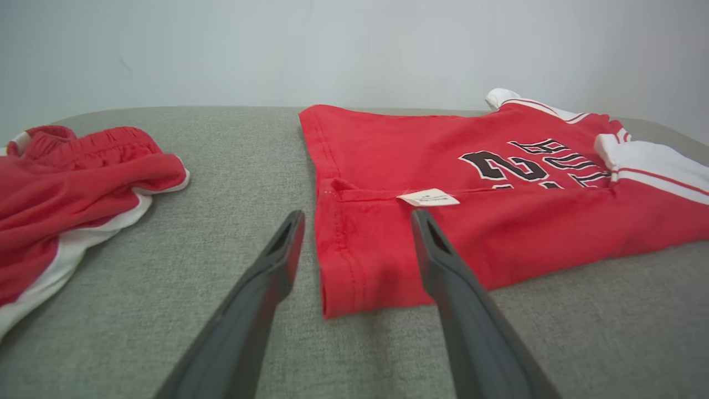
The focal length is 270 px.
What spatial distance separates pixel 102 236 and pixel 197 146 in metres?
0.120

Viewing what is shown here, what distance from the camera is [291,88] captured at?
48.2 cm

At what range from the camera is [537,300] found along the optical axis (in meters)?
0.149

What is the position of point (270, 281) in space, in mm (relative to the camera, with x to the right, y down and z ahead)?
(-24, 20, 75)

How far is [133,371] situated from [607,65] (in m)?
0.869

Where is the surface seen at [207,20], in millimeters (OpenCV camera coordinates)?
(-225, -292, 401)

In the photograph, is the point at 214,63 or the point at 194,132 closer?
the point at 194,132

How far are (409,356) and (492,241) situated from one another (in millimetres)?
81

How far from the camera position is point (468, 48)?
48.9 cm

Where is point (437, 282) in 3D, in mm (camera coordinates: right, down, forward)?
(25, 22, 78)

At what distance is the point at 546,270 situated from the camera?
0.156m

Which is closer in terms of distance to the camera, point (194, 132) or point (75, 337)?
point (75, 337)

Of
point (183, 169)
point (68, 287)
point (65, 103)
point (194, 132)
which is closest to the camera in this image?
point (68, 287)

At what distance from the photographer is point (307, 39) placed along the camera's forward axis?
43.9 cm

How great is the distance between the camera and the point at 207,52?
42.7cm

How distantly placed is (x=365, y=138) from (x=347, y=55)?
296 millimetres

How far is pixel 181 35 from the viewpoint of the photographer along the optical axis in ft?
1.334

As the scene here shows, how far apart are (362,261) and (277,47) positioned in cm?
44.7

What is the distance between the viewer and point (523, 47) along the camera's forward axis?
50.1 centimetres

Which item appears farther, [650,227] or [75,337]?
[650,227]

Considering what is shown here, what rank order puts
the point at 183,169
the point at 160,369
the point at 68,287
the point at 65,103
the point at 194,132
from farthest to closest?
1. the point at 65,103
2. the point at 194,132
3. the point at 183,169
4. the point at 68,287
5. the point at 160,369

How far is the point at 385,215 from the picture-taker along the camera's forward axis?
16.0 cm

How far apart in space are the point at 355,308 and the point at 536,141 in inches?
11.18
